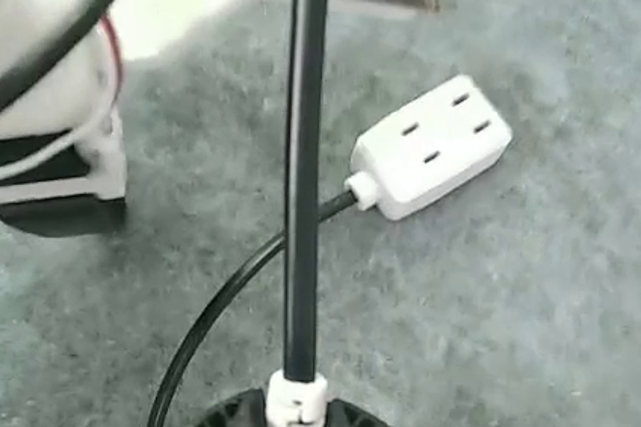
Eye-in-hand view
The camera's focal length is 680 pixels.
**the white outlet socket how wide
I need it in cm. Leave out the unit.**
3.2

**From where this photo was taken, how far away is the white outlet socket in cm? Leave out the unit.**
22.4

